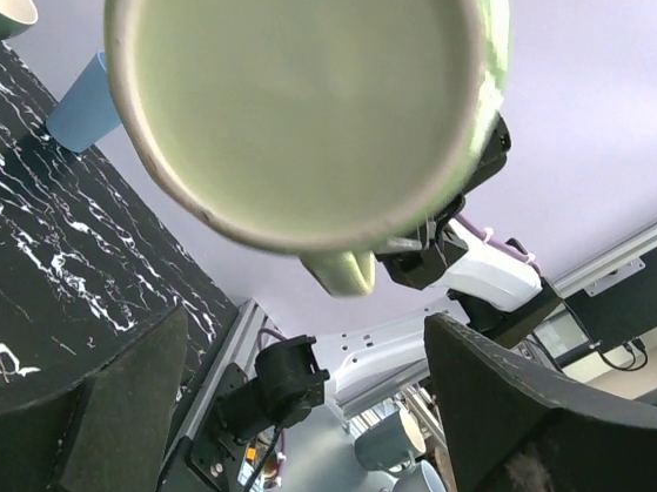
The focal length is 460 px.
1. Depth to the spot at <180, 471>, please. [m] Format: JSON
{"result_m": 0.454}
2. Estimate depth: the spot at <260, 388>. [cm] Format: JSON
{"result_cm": 53.6}
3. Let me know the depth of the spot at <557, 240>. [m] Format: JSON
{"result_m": 0.801}
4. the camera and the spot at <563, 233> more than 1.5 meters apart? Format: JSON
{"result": false}
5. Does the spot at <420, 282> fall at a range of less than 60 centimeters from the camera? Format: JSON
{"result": true}
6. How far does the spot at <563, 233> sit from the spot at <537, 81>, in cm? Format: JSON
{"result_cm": 25.7}
